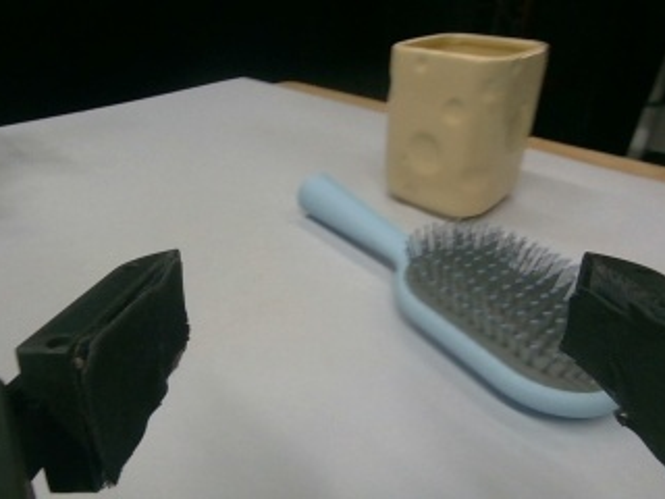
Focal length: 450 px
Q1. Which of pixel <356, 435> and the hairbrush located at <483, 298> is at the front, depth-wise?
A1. pixel <356, 435>

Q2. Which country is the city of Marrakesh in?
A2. Morocco

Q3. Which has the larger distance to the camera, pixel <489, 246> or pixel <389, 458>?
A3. pixel <489, 246>

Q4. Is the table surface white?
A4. Yes, the table surface is white.

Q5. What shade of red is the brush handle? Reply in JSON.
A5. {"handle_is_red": false, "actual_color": "light blue"}

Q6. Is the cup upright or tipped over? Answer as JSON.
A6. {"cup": "upright"}

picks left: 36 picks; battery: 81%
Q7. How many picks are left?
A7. 36 picks

